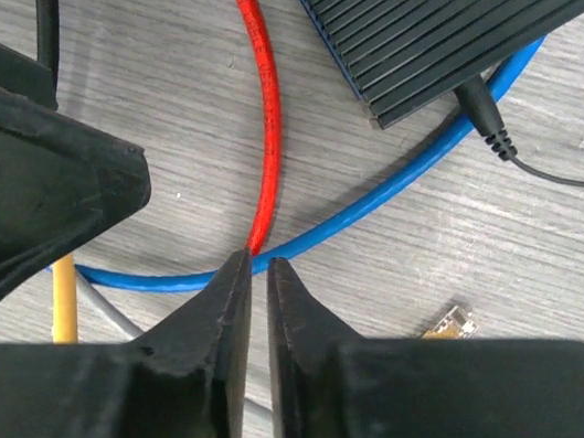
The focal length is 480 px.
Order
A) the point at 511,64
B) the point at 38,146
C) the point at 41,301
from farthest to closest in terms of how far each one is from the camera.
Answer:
the point at 41,301 > the point at 511,64 > the point at 38,146

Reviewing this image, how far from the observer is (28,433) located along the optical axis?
1.18 inches

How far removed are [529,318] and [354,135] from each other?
3.65 inches

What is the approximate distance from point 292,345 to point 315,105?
10.3cm

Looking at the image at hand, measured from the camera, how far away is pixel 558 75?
0.155 metres

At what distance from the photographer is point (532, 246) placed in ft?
0.561

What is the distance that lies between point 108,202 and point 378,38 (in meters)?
0.081

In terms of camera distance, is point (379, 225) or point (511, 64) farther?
point (379, 225)

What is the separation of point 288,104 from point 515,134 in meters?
0.076

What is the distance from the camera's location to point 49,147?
0.074 m

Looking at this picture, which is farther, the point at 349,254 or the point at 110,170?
the point at 349,254

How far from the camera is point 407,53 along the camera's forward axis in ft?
0.412

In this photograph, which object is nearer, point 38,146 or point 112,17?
point 38,146

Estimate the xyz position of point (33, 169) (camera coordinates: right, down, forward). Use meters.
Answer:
(-0.042, -0.008, 0.075)

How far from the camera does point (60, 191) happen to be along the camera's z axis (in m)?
0.080

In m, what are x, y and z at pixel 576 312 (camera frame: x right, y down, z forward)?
(0.102, 0.034, 0.176)

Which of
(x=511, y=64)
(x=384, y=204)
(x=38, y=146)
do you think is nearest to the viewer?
(x=38, y=146)

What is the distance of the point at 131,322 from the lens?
186mm

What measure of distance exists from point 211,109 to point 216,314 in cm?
9.3

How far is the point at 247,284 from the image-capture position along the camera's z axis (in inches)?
5.11

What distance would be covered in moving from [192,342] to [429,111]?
0.116 metres

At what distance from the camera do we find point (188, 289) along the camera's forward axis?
0.589ft

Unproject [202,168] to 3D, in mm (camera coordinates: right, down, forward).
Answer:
(-33, -19, 173)
